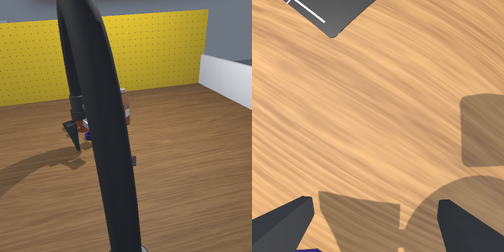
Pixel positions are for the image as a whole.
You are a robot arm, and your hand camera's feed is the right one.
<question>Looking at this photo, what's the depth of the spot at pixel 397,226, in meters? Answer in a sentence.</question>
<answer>Along the camera's viewing axis, the spot at pixel 397,226 is 0.120 meters out.</answer>
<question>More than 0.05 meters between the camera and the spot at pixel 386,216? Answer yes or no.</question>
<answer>yes</answer>
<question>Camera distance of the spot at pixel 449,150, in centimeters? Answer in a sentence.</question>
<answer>From the lens, the spot at pixel 449,150 is about 11.4 centimeters away.</answer>
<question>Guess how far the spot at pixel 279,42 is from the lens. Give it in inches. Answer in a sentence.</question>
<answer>Seen from the camera, the spot at pixel 279,42 lies at a depth of 4.6 inches.</answer>
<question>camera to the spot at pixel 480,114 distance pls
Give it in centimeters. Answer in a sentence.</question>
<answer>The depth of the spot at pixel 480,114 is 11.2 centimeters.</answer>
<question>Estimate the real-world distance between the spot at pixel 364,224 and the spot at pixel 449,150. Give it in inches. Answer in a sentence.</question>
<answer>The spot at pixel 364,224 and the spot at pixel 449,150 are 2.9 inches apart.</answer>
